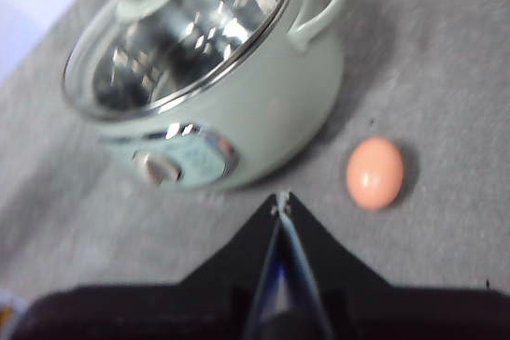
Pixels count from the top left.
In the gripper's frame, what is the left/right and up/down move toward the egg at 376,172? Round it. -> Go 7 centimeters right and 8 centimeters down.
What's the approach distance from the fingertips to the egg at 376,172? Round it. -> 17 centimeters ahead.
